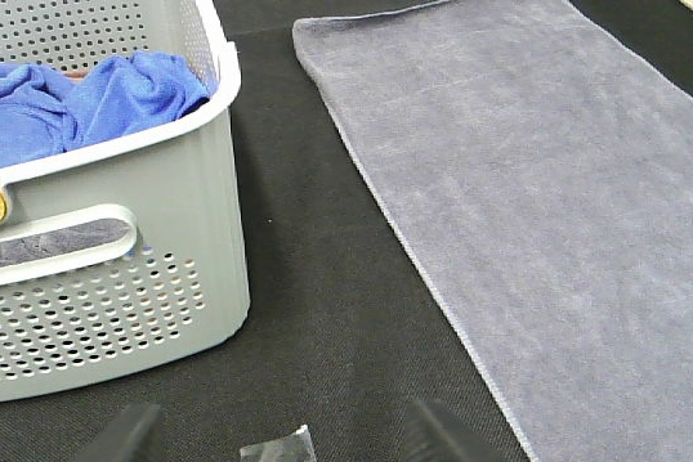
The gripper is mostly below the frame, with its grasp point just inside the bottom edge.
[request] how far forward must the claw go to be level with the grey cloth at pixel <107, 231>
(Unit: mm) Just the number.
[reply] 221
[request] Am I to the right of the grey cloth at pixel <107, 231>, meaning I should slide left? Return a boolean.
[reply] True
